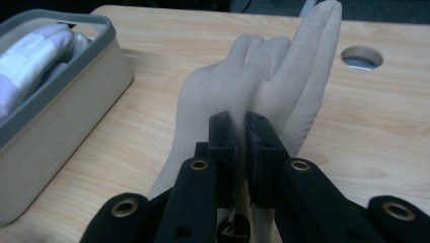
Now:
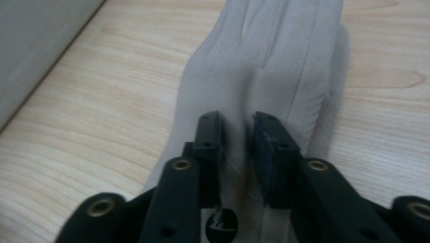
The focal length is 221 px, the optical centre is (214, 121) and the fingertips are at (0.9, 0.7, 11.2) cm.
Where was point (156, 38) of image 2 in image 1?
[166, 117]
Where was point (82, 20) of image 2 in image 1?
[114, 99]
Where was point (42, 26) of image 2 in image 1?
[91, 106]
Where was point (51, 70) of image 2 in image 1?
[90, 134]
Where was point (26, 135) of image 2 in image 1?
[71, 181]
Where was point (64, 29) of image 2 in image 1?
[102, 106]
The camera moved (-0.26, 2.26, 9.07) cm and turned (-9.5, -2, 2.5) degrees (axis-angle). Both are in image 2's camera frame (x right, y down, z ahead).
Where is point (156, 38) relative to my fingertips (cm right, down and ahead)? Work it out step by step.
Match in image 1: (166, 117)
Lens distortion: small
Corrected for the turn = (166, 117) rotated by (9.5, 2, -2.5) degrees = (172, 82)
Shift in y = 82 - 38 = 44 px
Pixels from centre = 82 - 121 = -39 px
Depth = (focal length · move down - pixels from centre · move ahead) / shift = (221 · 2.26 - (-39) · 9.07) / 44 = (499.46 - (-353.73)) / 44 = 853.19 / 44 = 19.4 cm
Right of the camera = (x - centre x) · depth / focal length = (156 - 214) · 19.4 / 221 = -5.1 cm
Down from the camera = (y - centre y) · depth / focal length = (38 - 121) · 19.4 / 221 = -7.3 cm
Offset = (right, down, depth) - fingertips = (-5.1, -7.3, 19.4) - (0.9, 0.7, 11.2) = (-6.0, -8.0, 8.2) cm
If I closed now, would that point be between the fingertips? no
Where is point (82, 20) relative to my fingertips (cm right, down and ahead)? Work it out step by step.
Match in image 1: (114, 99)
Lens distortion: small
Corrected for the turn = (114, 99) rotated by (9.5, 2, -2.5) degrees = (119, 66)
Shift in y = 66 - 20 = 46 px
Pixels from centre = 66 - 121 = -55 px
Depth = (focal length · move down - pixels from centre · move ahead) / shift = (221 · 2.26 - (-55) · 9.07) / 46 = (499.46 - (-498.85)) / 46 = 998.31 / 46 = 21.7 cm
Right of the camera ≈ -13.1 cm
Down from the camera ≈ -10.0 cm
Offset = (right, down, depth) - fingertips = (-13.1, -10.0, 21.7) - (0.9, 0.7, 11.2) = (-14.0, -10.7, 10.5) cm
If I closed now, would that point be between the fingertips? no
